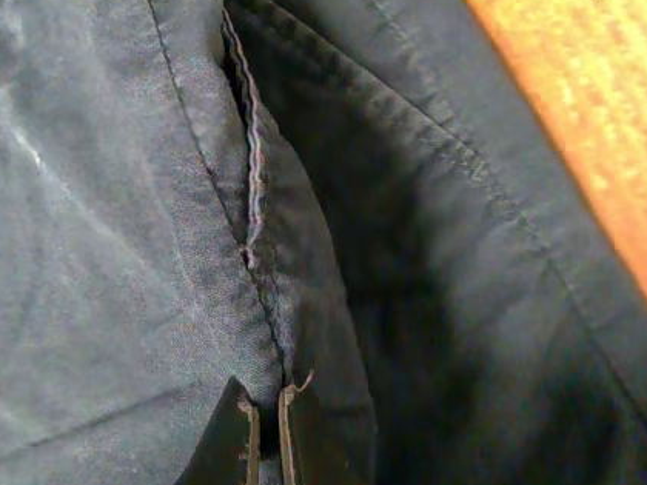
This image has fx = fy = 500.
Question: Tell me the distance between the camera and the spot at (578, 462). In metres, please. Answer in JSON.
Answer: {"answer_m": 0.138}

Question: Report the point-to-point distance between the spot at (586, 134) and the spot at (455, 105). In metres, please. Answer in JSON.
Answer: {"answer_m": 0.039}

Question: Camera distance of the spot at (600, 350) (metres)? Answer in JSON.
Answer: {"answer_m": 0.139}

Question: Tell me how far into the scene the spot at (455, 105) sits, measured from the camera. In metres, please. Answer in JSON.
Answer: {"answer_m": 0.145}

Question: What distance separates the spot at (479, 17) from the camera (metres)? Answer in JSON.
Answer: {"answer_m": 0.153}

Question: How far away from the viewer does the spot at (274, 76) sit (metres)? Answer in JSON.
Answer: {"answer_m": 0.146}

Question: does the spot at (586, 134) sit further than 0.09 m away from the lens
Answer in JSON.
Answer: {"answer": true}

